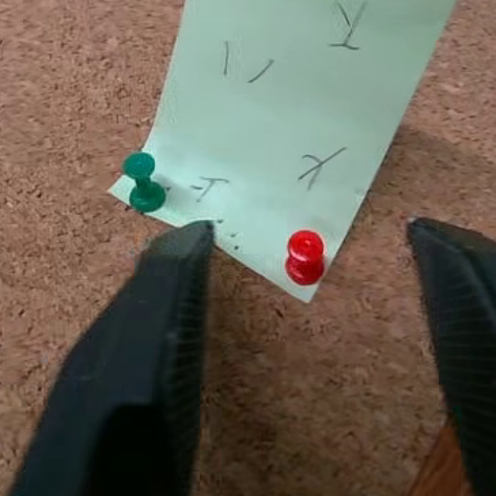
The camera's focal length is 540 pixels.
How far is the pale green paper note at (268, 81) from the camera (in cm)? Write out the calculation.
True size ~ 5.2 cm
Endpoints: (175, 45), (396, 130)
Size in the image = sqrt((396 - 175)**2 + (130 - 45)**2) = 237 px
Distance from the camera = focal length * true size / size in the image = 540 * 5.2 / 237 = 11.8 cm
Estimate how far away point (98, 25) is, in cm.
14.8
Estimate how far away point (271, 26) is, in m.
0.109
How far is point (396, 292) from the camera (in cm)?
11.0
